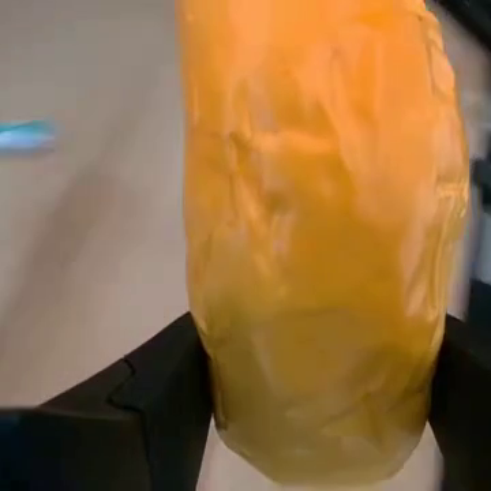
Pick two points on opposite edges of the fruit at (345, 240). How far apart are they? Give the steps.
True size: about 5.0 cm
Opposite edges: (186, 244), (458, 238)
Size in the image = sqrt((458 - 186)^2 + (244 - 238)^2) = 272 px
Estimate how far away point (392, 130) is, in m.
0.072
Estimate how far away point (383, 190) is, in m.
0.072
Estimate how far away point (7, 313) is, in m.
0.222
